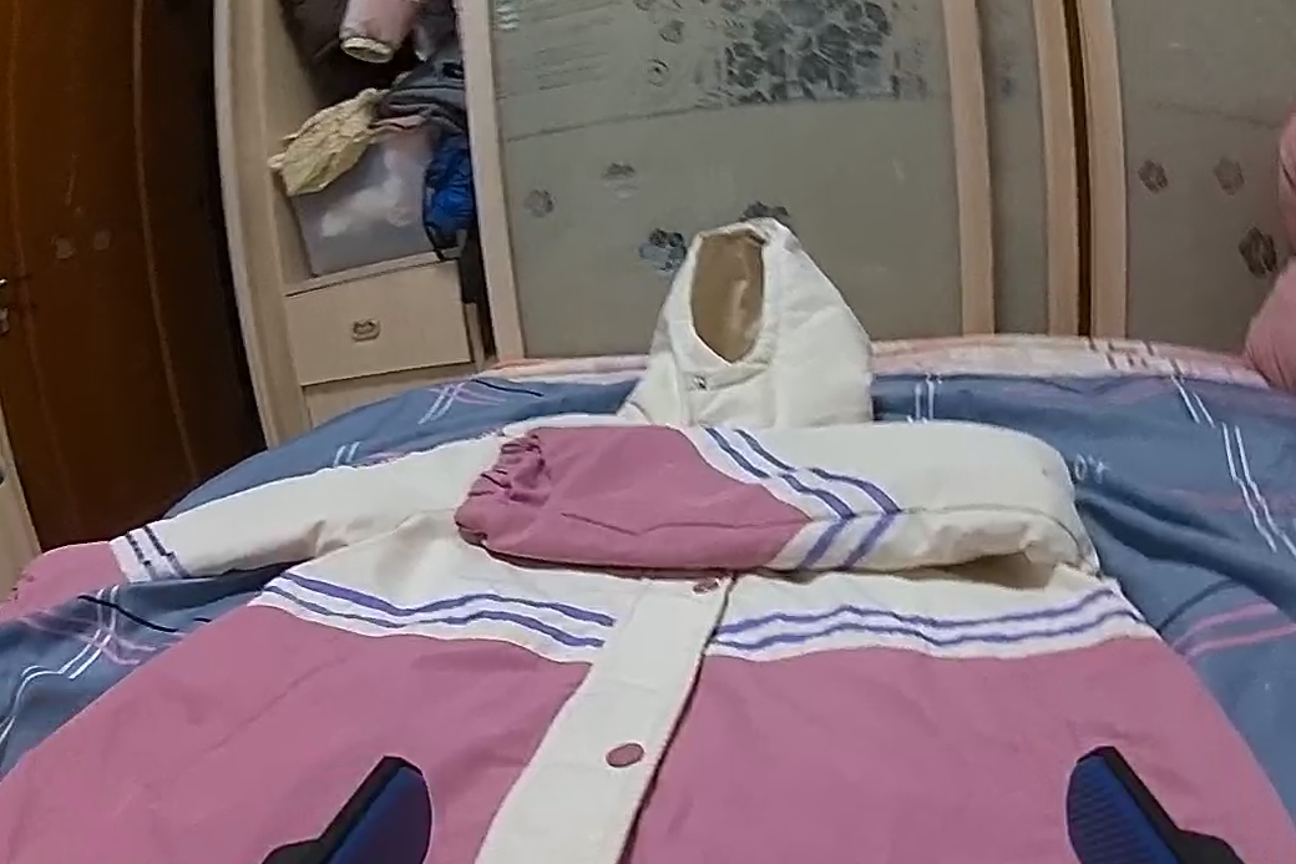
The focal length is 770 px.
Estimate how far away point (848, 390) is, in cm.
66.2
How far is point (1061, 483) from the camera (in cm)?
43.7
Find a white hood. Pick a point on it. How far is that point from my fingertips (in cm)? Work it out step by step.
Where the fingertips would meet: pixel (760, 754), depth: about 12.9 cm
White hood: pixel (754, 333), depth: about 71.5 cm
Forward = object depth - fingertip depth = 71.5 - 12.9 = 58.6 cm
Right of the fingertips: about -0.1 cm
Down from the fingertips: about -23.6 cm
Total distance = sqrt(forward^2 + right^2 + down^2) = sqrt(58.6^2 + (-0.1)^2 + (-23.6)^2) = 63.2 cm
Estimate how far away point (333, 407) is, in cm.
140.8
